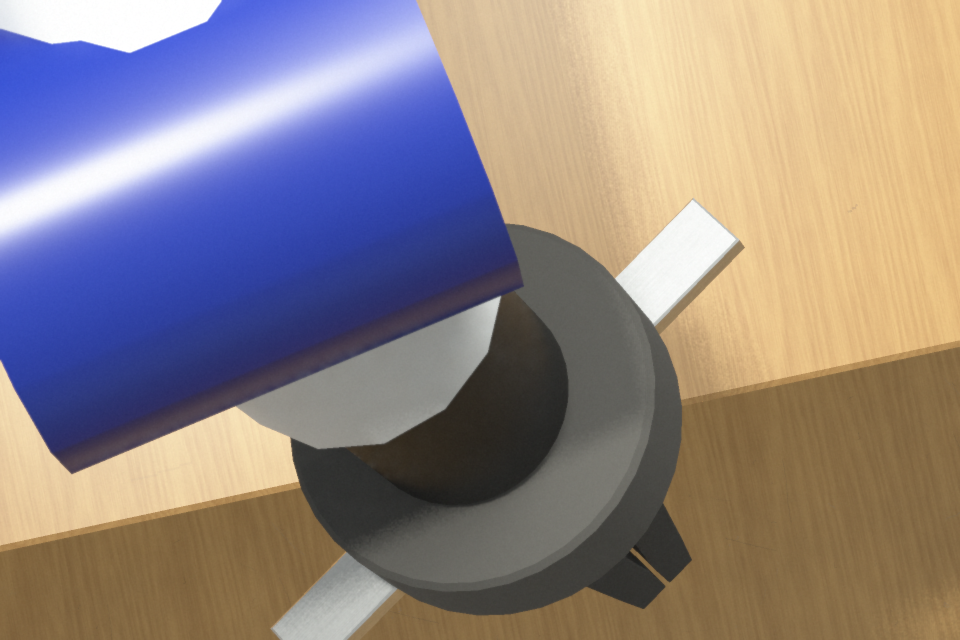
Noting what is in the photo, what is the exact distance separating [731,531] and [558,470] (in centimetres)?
109.6

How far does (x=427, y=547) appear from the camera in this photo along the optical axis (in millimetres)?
651

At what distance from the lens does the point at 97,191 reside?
496mm

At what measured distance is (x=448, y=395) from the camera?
0.582m

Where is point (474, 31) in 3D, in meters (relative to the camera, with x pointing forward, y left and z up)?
(0.976, 0.002, 0.089)

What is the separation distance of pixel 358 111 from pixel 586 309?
0.548ft

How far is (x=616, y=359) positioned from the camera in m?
0.651

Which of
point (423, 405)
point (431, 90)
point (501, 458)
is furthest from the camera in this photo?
point (501, 458)

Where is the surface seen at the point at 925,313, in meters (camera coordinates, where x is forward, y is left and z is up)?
(0.974, -0.137, 0.002)

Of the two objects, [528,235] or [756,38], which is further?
[756,38]

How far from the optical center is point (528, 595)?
2.147 feet

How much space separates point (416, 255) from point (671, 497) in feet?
4.049

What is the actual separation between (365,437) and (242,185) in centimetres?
9.7

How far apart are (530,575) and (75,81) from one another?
0.603 feet

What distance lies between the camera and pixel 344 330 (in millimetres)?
516

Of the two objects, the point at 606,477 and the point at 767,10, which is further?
the point at 767,10

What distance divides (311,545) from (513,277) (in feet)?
3.985

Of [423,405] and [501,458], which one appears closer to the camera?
[423,405]

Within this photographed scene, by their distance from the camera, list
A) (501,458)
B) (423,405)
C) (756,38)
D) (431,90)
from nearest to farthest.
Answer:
1. (431,90)
2. (423,405)
3. (501,458)
4. (756,38)

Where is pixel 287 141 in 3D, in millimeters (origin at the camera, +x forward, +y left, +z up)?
(497, 30, 28)

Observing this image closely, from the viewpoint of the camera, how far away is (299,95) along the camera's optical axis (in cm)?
49.7

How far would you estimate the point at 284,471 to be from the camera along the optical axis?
0.969m

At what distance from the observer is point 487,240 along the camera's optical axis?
51.2 centimetres
